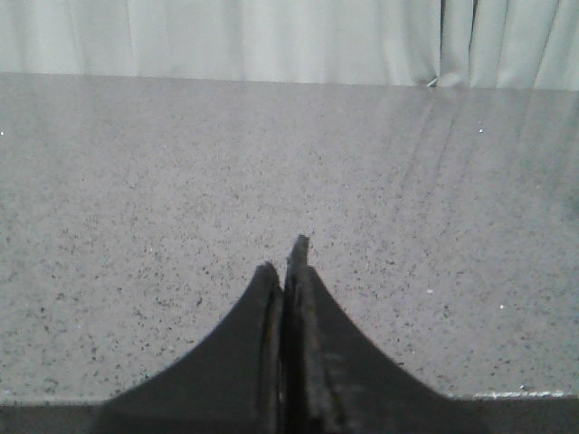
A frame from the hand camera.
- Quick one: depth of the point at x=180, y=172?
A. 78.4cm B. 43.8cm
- B
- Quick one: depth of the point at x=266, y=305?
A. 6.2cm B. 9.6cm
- B
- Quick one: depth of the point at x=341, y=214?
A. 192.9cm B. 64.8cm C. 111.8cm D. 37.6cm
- D
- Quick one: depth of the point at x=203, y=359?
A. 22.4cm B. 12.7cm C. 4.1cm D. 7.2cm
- D
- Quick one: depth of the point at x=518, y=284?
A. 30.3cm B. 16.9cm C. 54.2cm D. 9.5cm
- A
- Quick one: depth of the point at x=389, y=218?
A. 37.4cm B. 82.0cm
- A
